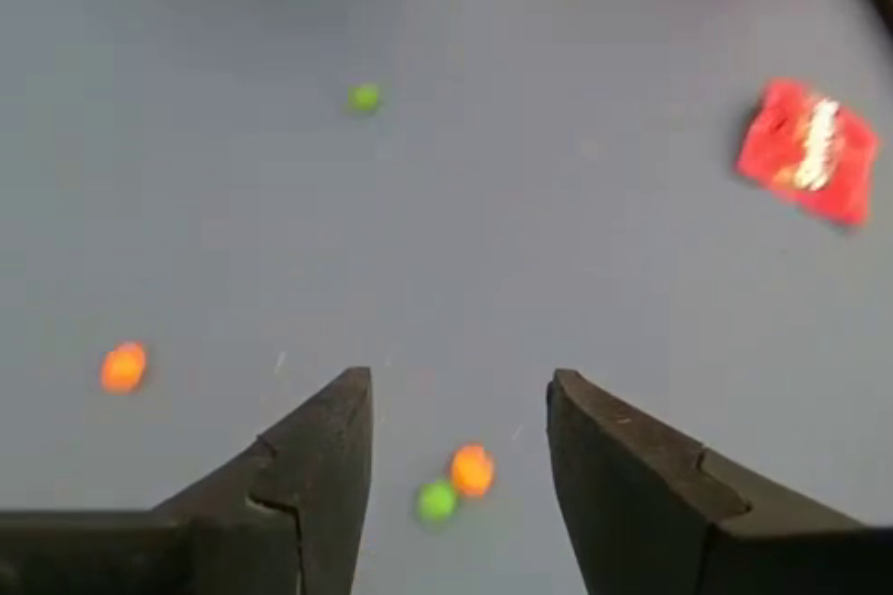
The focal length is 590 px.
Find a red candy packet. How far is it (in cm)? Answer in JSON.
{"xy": [811, 145], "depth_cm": 33.2}
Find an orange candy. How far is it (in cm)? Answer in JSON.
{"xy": [473, 467], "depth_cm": 22.4}
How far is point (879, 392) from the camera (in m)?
0.281
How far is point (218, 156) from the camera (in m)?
0.266
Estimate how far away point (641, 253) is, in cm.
28.9
